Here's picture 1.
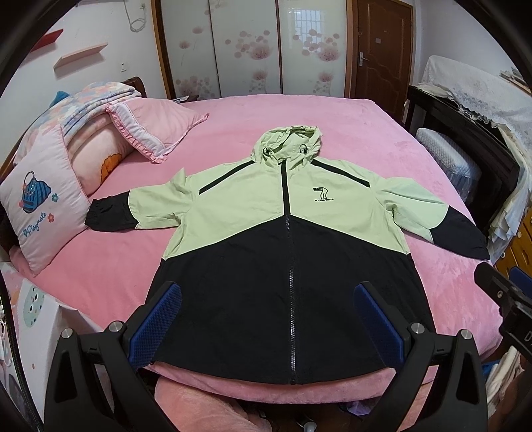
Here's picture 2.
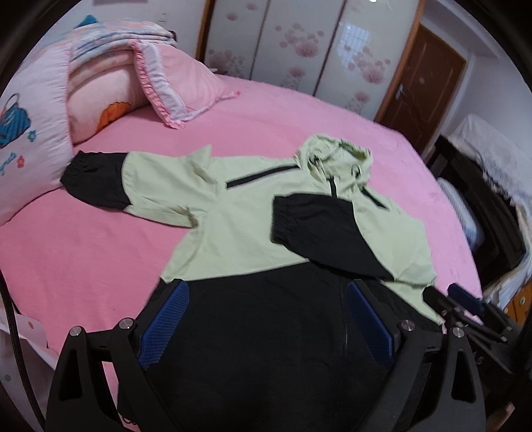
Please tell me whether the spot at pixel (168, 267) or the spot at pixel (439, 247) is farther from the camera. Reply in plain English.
The spot at pixel (439, 247), by depth.
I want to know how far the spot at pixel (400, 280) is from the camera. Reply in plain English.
Maybe 0.333 m.
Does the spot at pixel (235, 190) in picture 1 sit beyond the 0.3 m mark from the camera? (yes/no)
yes
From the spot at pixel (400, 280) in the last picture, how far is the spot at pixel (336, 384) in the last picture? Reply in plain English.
That's roughly 0.238 m.
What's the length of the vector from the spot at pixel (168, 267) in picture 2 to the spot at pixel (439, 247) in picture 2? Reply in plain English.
0.687 m
